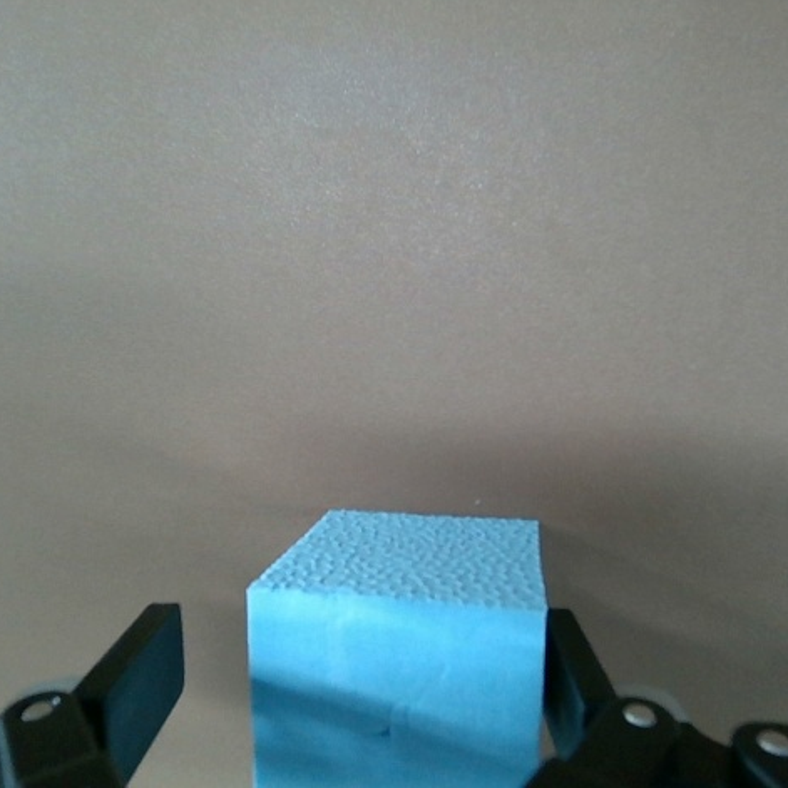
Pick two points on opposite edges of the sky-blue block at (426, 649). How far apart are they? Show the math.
Actual span ~ 5.7 cm
Opposite edges: (250, 649), (544, 649)
Span in pixels = 544 - 250 = 294 px
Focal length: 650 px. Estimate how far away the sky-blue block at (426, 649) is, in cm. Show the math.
Distance = focal length * actual span / span in pixels = 650 * 5.7 / 294 = 12.6 cm
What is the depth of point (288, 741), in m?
0.129
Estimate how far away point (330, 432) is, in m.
0.176
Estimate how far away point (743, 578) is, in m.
0.163
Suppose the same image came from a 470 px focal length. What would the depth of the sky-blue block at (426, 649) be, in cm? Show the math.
Distance = focal length * actual span / span in pixels = 470 * 5.7 / 294 = 9.1 cm
